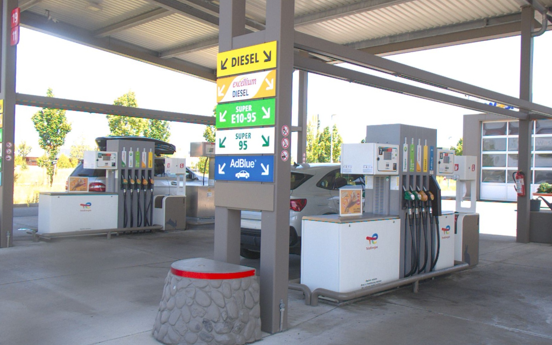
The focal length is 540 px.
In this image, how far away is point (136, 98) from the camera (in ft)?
93.5

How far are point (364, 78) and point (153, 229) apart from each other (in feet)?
22.9

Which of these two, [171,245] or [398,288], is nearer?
[398,288]

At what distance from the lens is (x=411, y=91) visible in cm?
784

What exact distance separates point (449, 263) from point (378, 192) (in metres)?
1.57

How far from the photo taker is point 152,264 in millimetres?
8478

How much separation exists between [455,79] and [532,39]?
16.4 ft

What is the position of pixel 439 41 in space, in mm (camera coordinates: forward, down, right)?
(14066, -3241, 4253)

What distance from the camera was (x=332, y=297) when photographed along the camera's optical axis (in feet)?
19.7

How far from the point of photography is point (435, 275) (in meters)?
6.83

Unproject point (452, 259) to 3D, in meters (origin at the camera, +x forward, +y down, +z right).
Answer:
(7.66, 1.17, 2.50)

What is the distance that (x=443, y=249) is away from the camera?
24.2 feet

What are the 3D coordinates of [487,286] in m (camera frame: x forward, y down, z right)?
(7.02, 1.42, 2.74)

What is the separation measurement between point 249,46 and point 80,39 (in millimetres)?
13211

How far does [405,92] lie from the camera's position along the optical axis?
7.83 m

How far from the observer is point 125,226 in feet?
39.0

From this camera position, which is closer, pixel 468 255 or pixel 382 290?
pixel 382 290

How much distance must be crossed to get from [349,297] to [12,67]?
762 centimetres

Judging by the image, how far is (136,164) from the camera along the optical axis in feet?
39.3

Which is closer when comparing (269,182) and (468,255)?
(269,182)

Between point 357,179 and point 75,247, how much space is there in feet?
19.9

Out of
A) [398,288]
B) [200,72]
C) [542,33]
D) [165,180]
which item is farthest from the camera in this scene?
[200,72]

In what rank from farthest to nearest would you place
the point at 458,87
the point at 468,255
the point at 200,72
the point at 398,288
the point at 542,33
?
the point at 200,72
the point at 542,33
the point at 468,255
the point at 458,87
the point at 398,288
